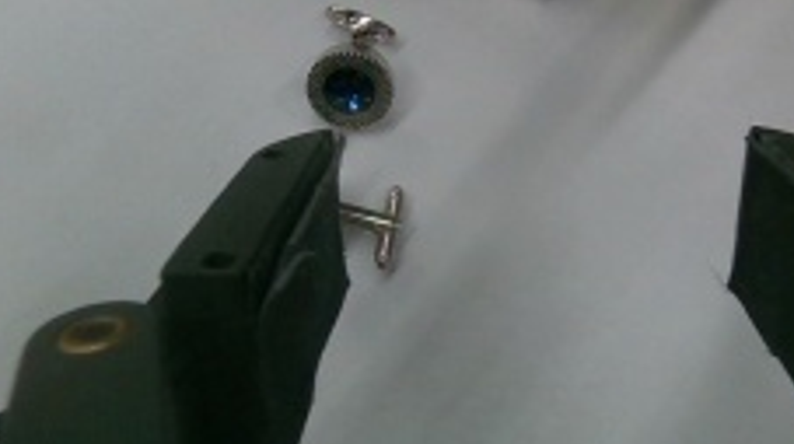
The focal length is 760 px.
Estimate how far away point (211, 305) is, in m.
0.069
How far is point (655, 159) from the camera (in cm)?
16.5
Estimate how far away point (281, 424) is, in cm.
7.7
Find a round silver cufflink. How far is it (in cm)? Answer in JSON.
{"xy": [351, 89], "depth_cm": 16.1}
